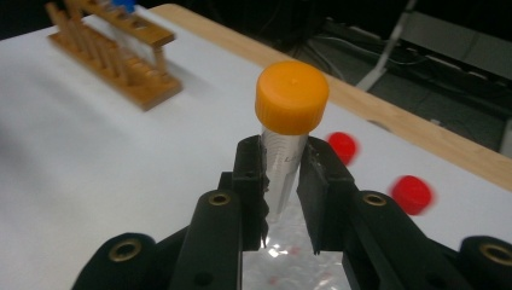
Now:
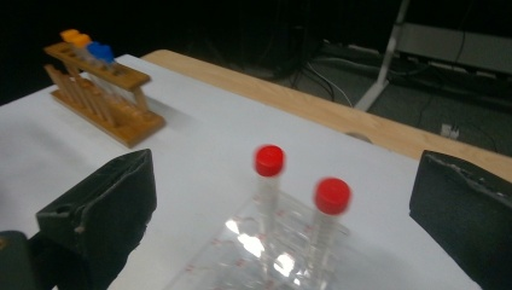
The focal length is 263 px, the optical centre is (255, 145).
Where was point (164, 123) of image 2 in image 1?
[182, 88]
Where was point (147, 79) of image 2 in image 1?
[171, 36]
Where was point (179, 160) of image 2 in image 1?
[199, 130]
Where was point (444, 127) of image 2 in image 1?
[433, 122]
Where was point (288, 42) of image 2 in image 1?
[292, 14]
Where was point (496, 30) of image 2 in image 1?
[498, 32]
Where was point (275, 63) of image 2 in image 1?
[277, 35]
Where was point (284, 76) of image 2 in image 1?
[284, 50]
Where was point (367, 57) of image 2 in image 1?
[368, 41]
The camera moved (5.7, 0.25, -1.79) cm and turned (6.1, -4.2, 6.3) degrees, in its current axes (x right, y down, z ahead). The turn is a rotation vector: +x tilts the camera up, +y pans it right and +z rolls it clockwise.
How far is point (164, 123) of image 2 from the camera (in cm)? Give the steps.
Same point in image 1: (182, 88)
Lens distortion: small
Without the rotation = (182, 88) rotated by (-6.1, 4.2, -6.3) degrees = (199, 124)
Shift in x = 199 − 164 = 35 px
Pixels from centre = 199 − 255 = -56 px
Depth = (focal length × move right − pixels from centre × move ahead) / shift = (263 × 5.7 − (-56) × (-1.79)) / 35 = (1499.1 − 100.24) / 35 = 1398.86 / 35 = 40.0 cm
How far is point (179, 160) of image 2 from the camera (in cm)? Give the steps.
Same point in image 1: (199, 130)
Lens distortion: small
Without the rotation = (199, 130) rotated by (-6.1, 4.2, -6.3) degrees = (219, 163)
Shift in x = 219 − 179 = 40 px
Pixels from centre = 219 − 255 = -36 px
Depth = (focal length × move right − pixels from centre × move ahead) / shift = (263 × 5.7 − (-36) × (-1.79)) / 40 = (1499.1 − 64.44) / 40 = 1434.66 / 40 = 35.9 cm
